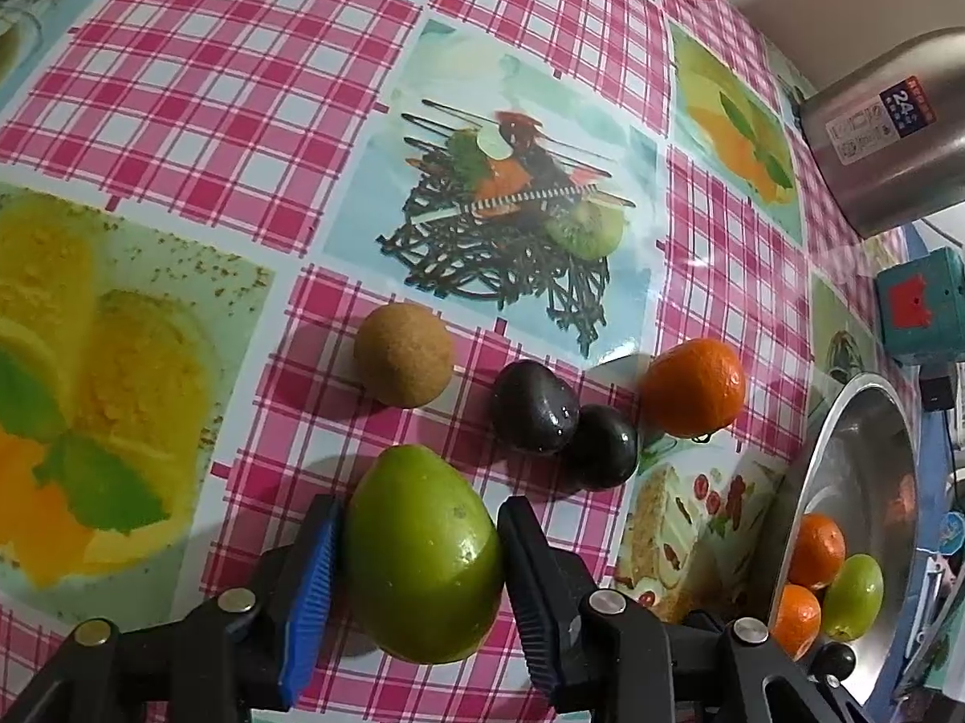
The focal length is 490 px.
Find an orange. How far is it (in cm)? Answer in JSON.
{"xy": [694, 387], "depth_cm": 13.5}
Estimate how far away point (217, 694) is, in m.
0.055
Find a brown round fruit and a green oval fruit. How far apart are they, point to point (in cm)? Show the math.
Brown round fruit: pixel (403, 355), depth ~ 11.7 cm
Green oval fruit: pixel (422, 550), depth ~ 9.8 cm
Offset in the image plane ~ 4.1 cm
Depth offset = 11.7 - 9.8 = 1.9 cm
Total distance = sqrt(offset in the image plane**2 + depth offset**2) = sqrt(4.1**2 + 1.9**2) = 4.5 cm
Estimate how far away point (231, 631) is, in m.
0.068
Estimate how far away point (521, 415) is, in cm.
12.9
